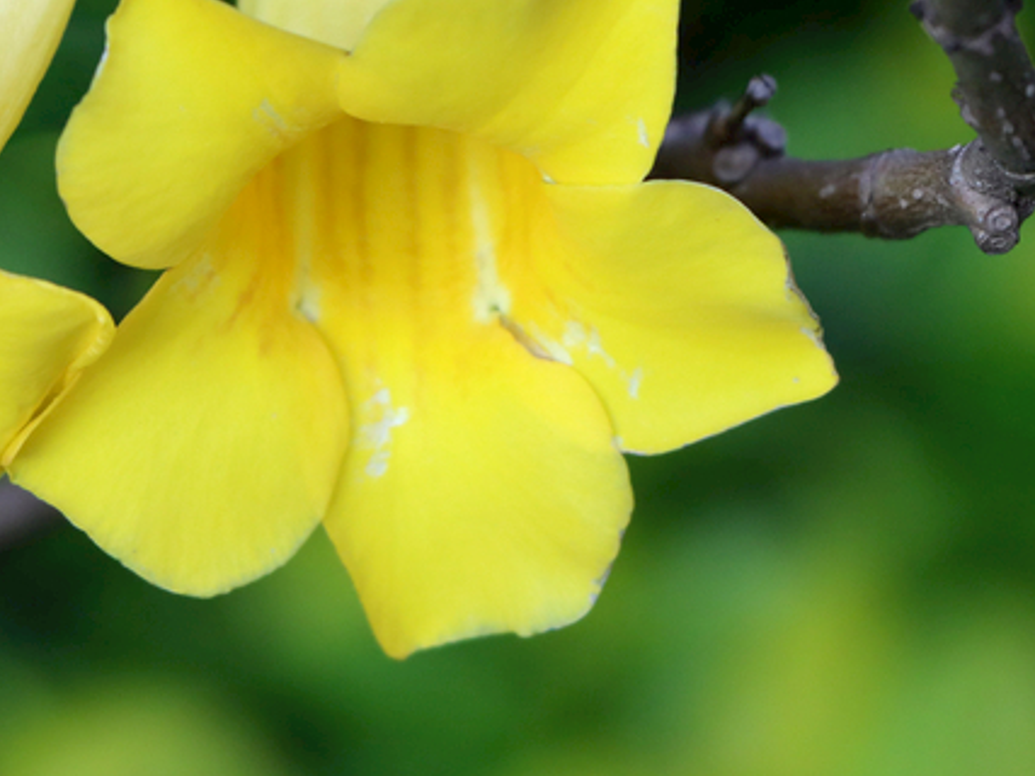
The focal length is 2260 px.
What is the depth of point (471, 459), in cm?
14.4
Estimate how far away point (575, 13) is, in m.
0.132
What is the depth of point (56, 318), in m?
0.130
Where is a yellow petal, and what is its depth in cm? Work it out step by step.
Position in the image: (447, 398)
Endpoints: (359, 127), (517, 631)
Apparent size = √((517 - 359)² + (631 - 127)²) = 528 px
Actual size ≈ 3.4 cm
Distance from the camera = focal length × actual size / apparent size = 2260 × 3.4 / 528 = 14.6 cm
